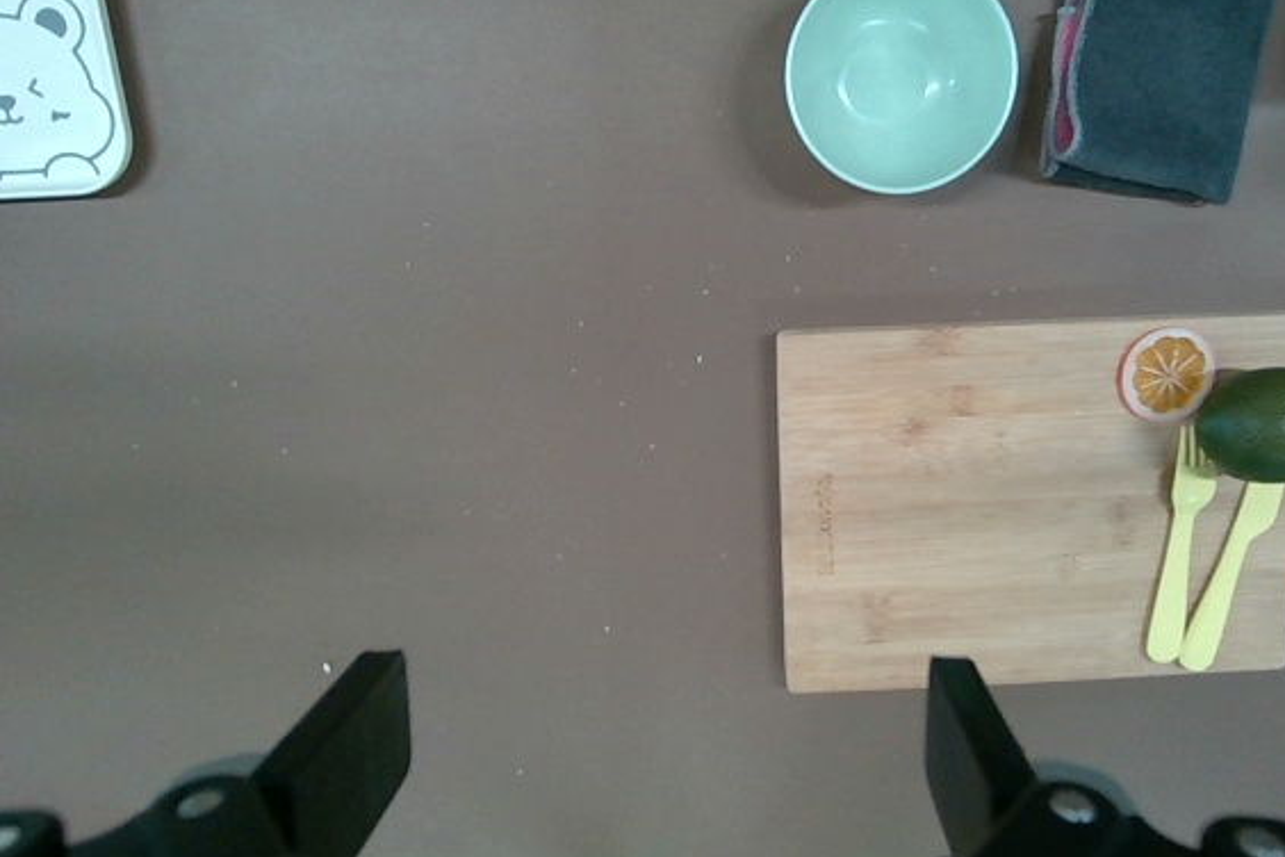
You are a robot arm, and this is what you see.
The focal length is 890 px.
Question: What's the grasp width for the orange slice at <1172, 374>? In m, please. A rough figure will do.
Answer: Somewhere near 0.06 metres.

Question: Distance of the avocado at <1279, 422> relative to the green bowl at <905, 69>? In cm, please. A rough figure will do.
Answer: About 28 centimetres apart.

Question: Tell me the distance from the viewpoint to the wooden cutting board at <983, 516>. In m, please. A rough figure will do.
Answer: The wooden cutting board at <983, 516> sits about 0.55 metres away.

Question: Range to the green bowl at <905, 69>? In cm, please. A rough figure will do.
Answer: Looks like 49 centimetres.

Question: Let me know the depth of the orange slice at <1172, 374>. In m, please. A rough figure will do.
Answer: That's 0.52 metres.

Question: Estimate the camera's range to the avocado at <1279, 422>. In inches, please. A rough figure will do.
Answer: Close to 19 inches.

